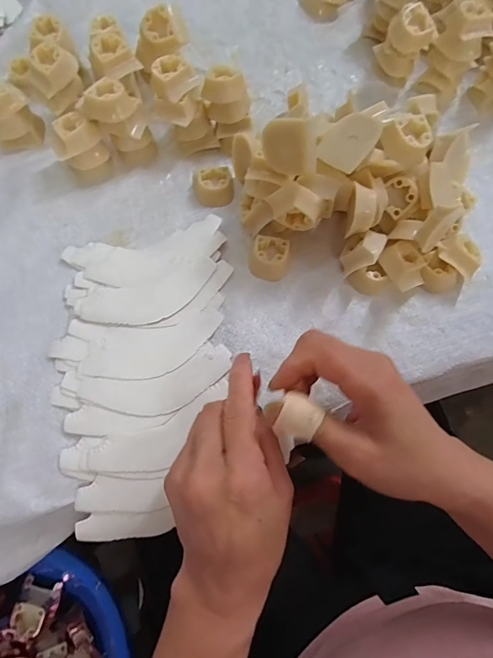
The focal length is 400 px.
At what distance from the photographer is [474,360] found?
345 millimetres

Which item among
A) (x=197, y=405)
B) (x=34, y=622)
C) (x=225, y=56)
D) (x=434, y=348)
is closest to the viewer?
(x=197, y=405)

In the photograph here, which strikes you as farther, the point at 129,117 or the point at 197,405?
the point at 129,117

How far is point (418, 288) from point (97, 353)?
0.942ft

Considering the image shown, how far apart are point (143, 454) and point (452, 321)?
28.7cm

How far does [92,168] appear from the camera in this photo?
15.14 inches

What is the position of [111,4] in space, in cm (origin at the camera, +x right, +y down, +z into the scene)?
(-15.8, -38.1, 46.8)

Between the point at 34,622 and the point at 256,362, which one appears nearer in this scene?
the point at 256,362

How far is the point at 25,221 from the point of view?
36.9 cm

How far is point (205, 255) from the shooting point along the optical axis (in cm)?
35.4

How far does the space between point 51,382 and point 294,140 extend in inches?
10.36

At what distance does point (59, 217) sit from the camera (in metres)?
0.373

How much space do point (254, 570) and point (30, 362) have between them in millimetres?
234

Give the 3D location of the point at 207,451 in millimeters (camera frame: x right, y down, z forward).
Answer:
(-22, 68, 219)

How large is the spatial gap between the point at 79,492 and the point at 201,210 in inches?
10.34

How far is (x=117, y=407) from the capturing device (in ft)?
1.005

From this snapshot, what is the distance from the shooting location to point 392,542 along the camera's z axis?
1.293 feet

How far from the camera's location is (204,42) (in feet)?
1.535

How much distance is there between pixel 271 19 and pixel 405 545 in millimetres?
617

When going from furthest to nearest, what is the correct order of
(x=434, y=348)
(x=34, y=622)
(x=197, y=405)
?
(x=34, y=622), (x=434, y=348), (x=197, y=405)

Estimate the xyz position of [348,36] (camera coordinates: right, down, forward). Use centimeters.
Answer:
(12.4, -35.5, 48.4)

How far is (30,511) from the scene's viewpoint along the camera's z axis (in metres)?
0.285
